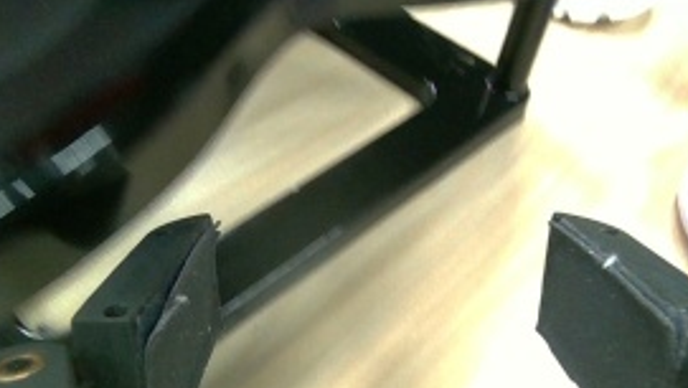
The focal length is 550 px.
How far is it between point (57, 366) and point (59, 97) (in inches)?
2.19

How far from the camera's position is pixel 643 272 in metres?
0.076

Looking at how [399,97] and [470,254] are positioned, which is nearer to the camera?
[470,254]

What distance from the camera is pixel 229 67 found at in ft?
0.376

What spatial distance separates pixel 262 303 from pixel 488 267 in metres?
0.086

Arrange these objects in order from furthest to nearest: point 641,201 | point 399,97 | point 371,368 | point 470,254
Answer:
point 399,97 > point 641,201 > point 470,254 > point 371,368

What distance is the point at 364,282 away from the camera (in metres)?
0.202

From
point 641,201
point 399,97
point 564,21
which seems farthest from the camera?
point 564,21

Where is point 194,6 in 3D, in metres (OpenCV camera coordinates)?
(-0.031, -0.038, 0.113)

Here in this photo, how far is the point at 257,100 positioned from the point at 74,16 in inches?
6.03

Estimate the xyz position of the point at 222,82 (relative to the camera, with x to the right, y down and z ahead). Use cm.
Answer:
(-2.5, -2.3, 11.3)

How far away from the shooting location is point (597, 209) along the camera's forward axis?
23.4cm

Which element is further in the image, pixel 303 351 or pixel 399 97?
pixel 399 97

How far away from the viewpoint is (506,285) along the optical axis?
0.676ft

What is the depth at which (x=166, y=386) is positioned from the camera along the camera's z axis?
0.232ft

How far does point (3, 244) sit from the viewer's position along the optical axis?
82 mm

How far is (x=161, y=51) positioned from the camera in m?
0.103

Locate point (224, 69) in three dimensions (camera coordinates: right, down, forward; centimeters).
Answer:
(-2.5, -2.5, 11.3)

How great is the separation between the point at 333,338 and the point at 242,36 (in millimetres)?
109

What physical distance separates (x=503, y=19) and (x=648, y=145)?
115 mm

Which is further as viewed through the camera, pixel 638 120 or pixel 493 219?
pixel 638 120

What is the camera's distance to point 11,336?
0.165 meters

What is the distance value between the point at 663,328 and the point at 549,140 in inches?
8.05
